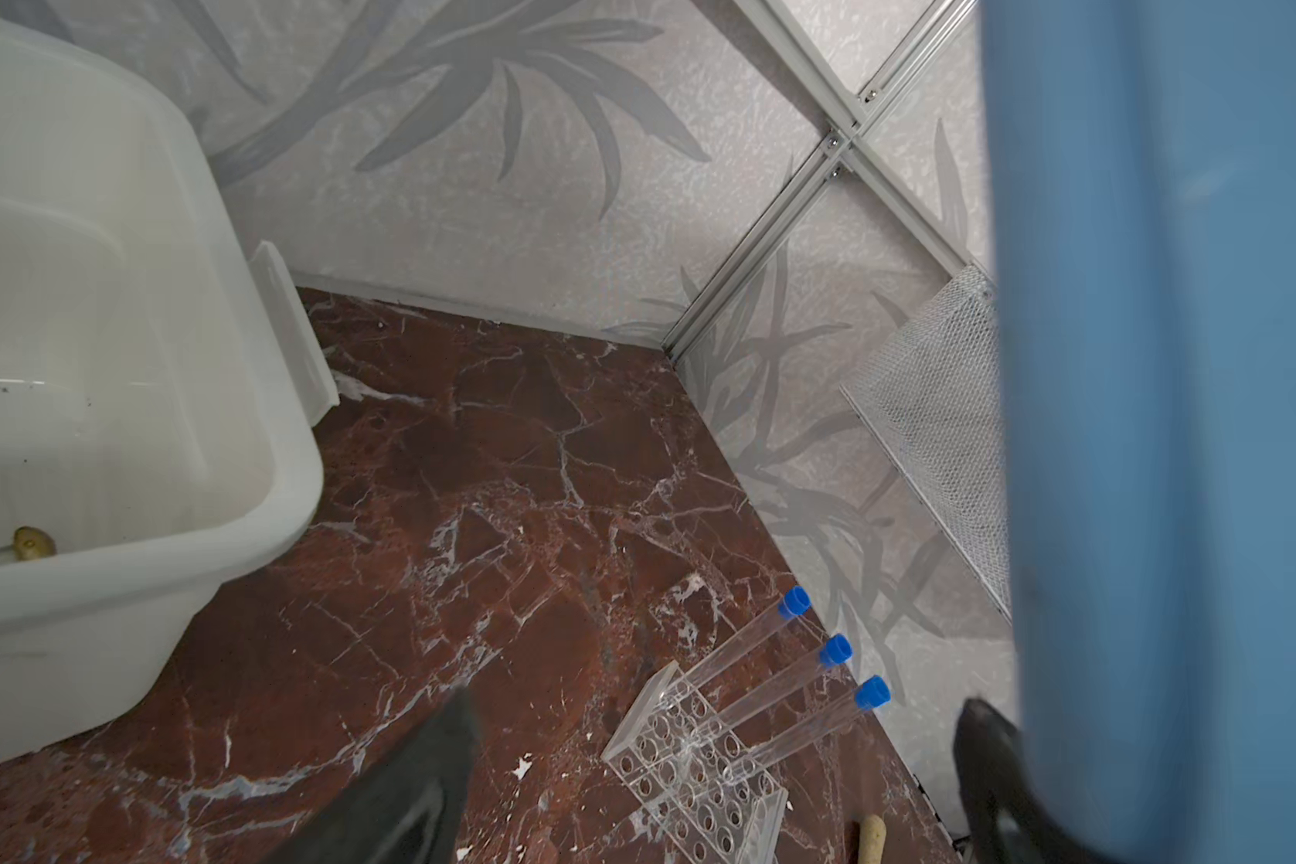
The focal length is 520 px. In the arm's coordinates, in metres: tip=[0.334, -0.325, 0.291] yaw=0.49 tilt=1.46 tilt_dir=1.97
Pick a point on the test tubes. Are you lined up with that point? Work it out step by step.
Test tubes: pixel (775, 688)
Where the gripper would land if lowered vertically: below the image
Gap right in the image ≈ 0.202 m
Gap up in the image ≈ 0.160 m
Image right, in the arm's axes = (cos(yaw), sin(yaw)) = (cos(0.49), sin(0.49)) = (0.882, 0.471)
Image up, in the arm's axes = (-sin(yaw), cos(yaw)) = (-0.471, 0.882)
Move = gap right × image right + gap up × image up = 0.202 × (0.882, 0.471) + 0.160 × (-0.471, 0.882) = (0.103, 0.236) m
Goal = tip + move = (0.334, -0.325) + (0.103, 0.236) = (0.437, -0.089) m
Length of the move = √(0.103² + 0.236²) = 0.257 m
Lined up (within 0.02 m)? 0.257 ≥ 0.02, so no
